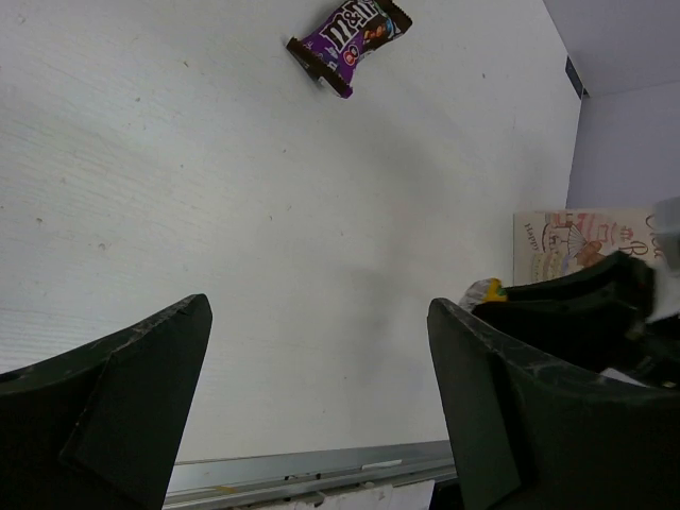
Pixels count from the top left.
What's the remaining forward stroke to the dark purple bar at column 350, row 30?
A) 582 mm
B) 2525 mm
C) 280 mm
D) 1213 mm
C
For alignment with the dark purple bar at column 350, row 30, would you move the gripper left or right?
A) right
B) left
A
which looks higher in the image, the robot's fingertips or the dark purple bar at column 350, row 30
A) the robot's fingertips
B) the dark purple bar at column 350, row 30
B
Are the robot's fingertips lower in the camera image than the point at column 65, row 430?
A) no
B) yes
A
